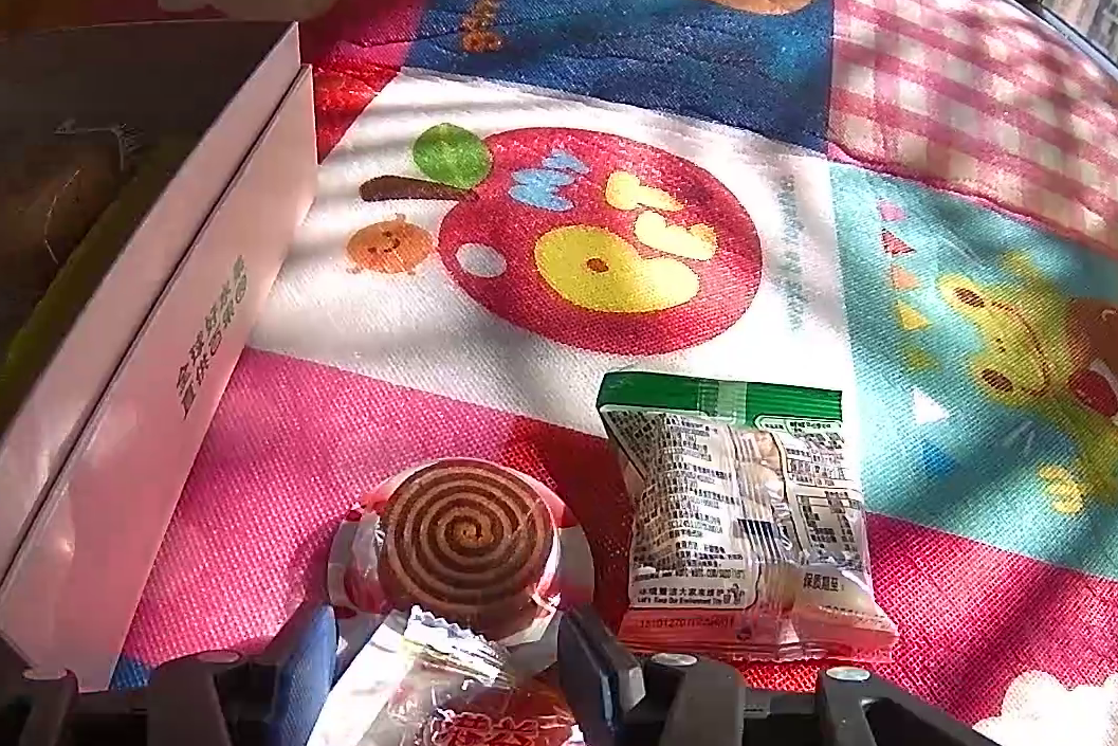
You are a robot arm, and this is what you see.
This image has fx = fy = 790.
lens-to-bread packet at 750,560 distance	16.3 centimetres.
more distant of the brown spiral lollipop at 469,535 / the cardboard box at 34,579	The brown spiral lollipop.
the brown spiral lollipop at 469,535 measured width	3.8 centimetres.
